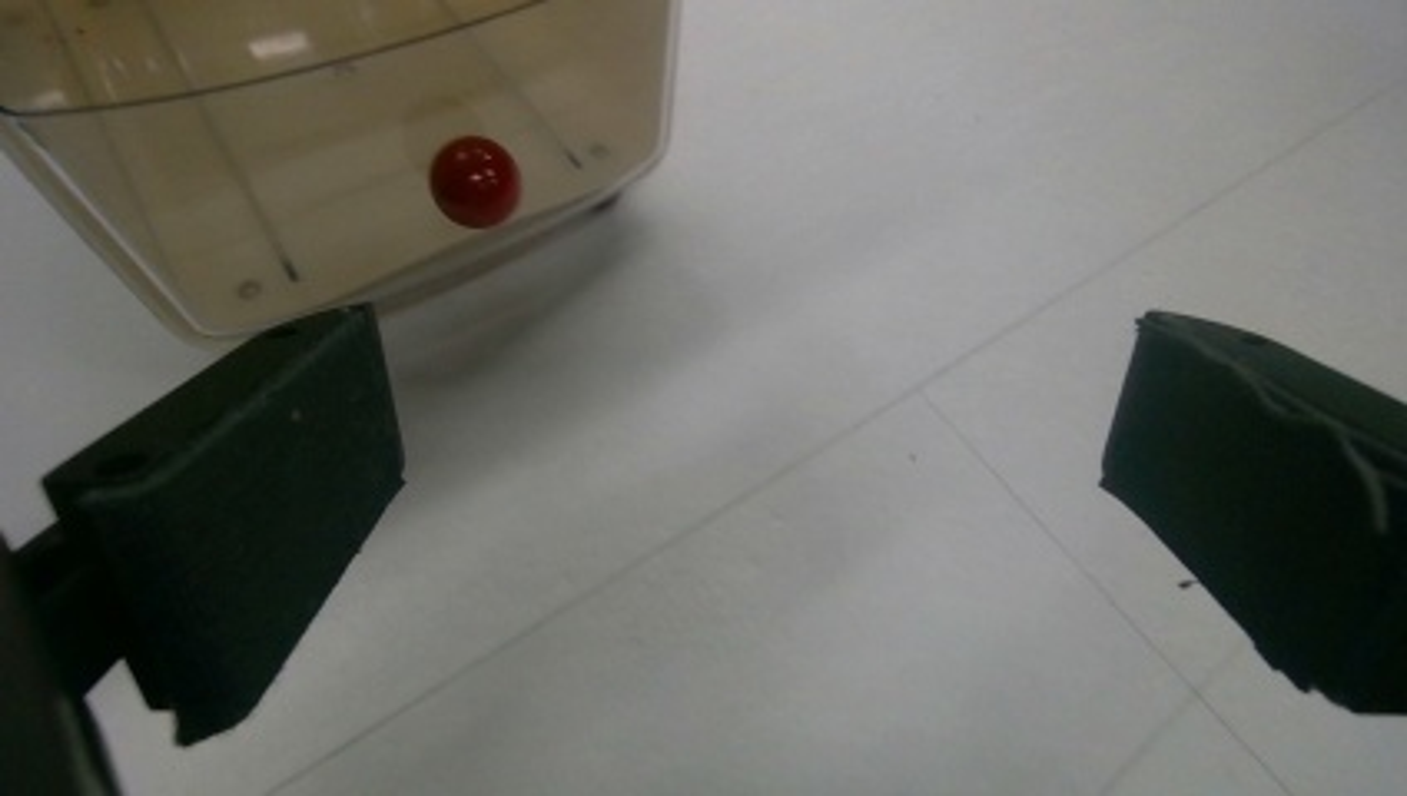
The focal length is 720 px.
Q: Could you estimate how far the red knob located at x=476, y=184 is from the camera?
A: 13.6cm
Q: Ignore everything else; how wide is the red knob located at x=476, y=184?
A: 1.7cm
